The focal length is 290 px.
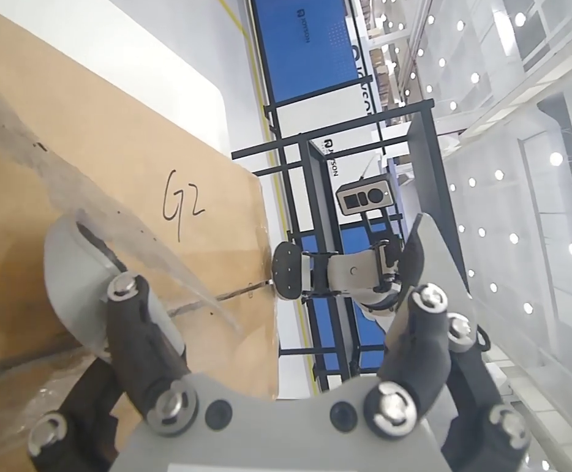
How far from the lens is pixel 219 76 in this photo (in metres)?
2.19

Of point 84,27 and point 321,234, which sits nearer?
point 84,27

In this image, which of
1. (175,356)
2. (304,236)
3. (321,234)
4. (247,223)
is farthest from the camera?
(304,236)

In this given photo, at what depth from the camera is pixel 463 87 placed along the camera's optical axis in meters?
4.47

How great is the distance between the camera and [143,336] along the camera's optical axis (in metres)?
0.08

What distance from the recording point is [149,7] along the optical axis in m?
1.46

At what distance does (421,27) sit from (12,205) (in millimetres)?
6173

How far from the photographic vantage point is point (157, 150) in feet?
0.56

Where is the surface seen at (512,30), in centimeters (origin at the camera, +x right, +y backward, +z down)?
(300.4, -347.4, -269.0)

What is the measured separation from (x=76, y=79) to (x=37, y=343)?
110mm

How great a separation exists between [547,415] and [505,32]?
17.150 feet

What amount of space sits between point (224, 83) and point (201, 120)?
2021 millimetres

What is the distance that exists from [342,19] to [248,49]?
1.03 metres

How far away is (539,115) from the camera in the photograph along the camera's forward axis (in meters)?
3.74

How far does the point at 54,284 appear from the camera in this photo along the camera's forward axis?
0.08 metres

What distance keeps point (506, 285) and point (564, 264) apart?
115.4 centimetres

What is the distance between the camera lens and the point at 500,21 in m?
3.46

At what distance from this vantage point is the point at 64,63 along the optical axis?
4.59 inches

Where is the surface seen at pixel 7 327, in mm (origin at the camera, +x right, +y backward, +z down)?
(-87, -88, 29)

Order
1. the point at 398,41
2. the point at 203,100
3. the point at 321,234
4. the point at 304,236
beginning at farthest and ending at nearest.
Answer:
the point at 398,41, the point at 304,236, the point at 321,234, the point at 203,100

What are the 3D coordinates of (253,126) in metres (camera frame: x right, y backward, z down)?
(-0.313, -2.715, -1.043)

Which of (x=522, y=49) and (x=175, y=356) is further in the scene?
(x=522, y=49)

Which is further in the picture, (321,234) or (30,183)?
(321,234)
